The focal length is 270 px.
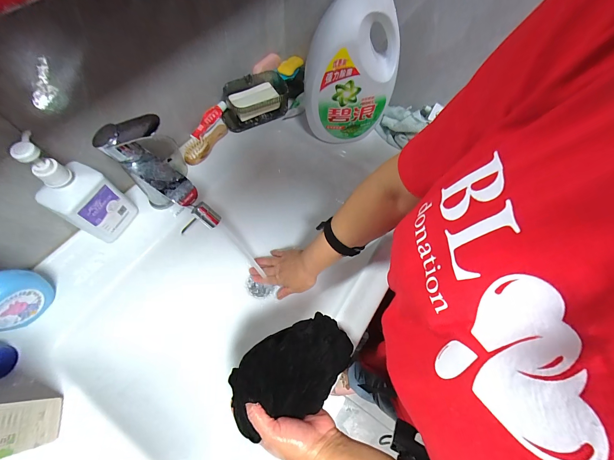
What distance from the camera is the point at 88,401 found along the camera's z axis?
39.6 centimetres

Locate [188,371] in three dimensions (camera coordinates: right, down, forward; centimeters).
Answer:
(-21.3, 25.4, 49.2)

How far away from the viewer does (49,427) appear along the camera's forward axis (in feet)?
1.172

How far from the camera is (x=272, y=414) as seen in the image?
33.4cm

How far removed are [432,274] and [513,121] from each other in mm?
118

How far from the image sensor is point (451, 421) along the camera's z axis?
0.173 meters

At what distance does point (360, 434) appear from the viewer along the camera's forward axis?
1.049 meters

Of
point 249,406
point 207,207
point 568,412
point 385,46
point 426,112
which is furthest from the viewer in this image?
point 426,112

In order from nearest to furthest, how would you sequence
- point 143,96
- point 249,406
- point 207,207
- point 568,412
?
1. point 568,412
2. point 249,406
3. point 207,207
4. point 143,96

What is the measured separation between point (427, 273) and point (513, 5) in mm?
486

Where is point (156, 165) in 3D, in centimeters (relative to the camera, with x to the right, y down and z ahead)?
(-22.8, -9.9, 41.4)

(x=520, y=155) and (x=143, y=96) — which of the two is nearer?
(x=520, y=155)

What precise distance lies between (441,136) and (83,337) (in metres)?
0.593

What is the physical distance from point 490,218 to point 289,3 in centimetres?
63.6

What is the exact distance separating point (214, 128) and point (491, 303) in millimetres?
598

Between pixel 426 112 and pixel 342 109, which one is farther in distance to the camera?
pixel 426 112

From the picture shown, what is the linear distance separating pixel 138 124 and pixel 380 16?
39.8 cm

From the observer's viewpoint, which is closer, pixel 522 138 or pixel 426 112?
pixel 522 138

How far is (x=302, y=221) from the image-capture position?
0.665 meters

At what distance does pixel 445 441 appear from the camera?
0.176 m

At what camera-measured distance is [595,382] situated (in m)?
0.120

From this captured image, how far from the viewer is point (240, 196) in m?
0.611

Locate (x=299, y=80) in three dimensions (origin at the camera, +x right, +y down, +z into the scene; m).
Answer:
(-0.019, -0.360, 0.655)
